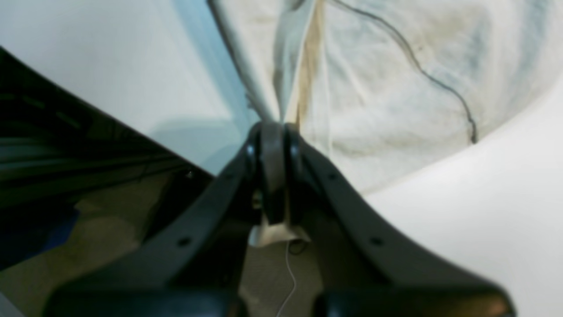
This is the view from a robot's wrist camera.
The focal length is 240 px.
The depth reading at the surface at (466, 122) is 132 millimeters.
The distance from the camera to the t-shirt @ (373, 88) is 125 millimeters.
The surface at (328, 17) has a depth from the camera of 121 millimeters.
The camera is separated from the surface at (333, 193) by 75 millimeters.
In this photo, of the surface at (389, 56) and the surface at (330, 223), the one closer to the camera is the surface at (330, 223).
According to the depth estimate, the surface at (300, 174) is 92 millimeters from the camera.
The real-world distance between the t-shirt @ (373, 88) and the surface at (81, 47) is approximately 156 millimeters.
